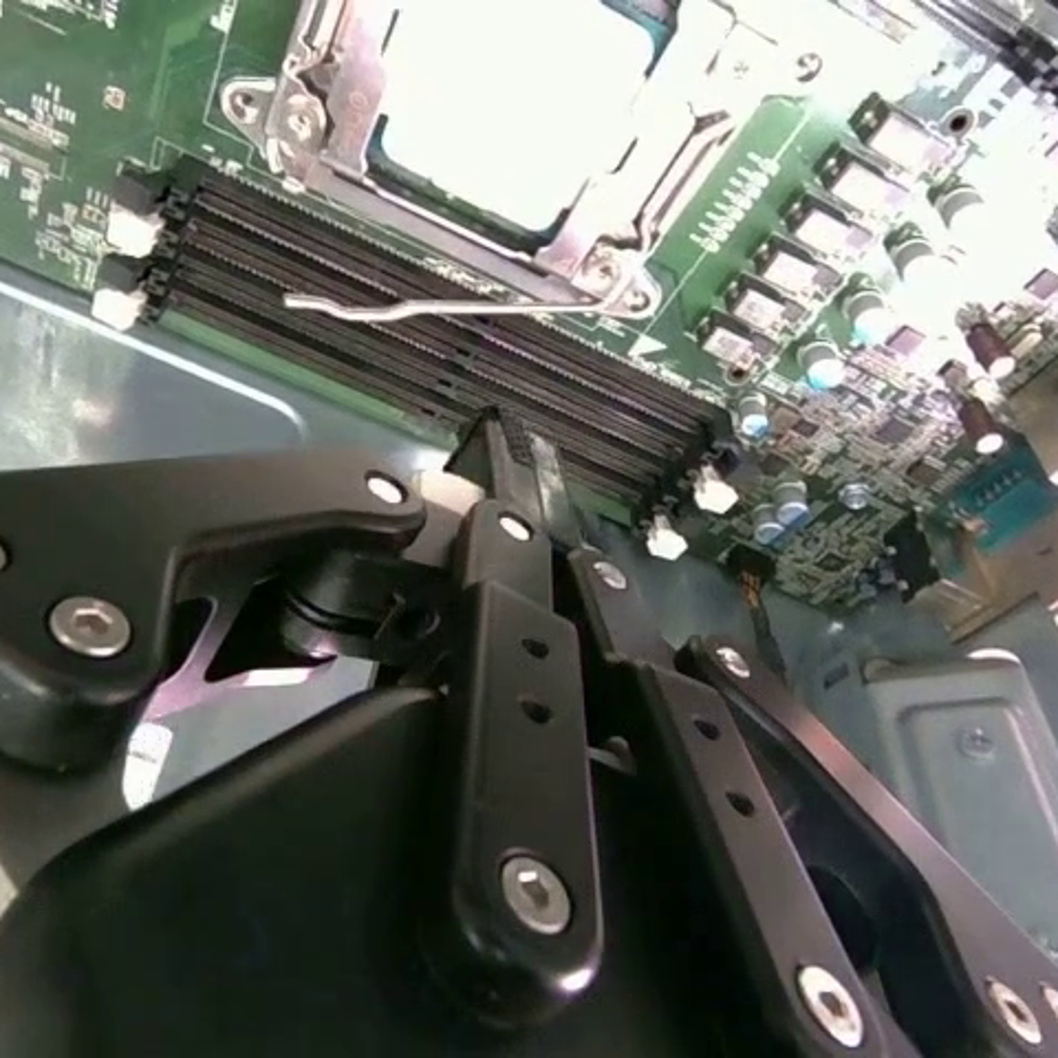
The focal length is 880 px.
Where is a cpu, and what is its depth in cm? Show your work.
Pixel: (521, 100)
Endpoints: (388, 47), (625, 139)
Apparent span = √((625 - 388)² + (139 - 47)²) = 254 px
True span ≈ 4.8 cm
Depth = focal length × true span / apparent span = 880 × 4.8 / 254 = 16.6 cm
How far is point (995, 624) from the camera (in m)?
0.218
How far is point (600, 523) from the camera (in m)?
0.248
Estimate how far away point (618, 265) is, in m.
0.191
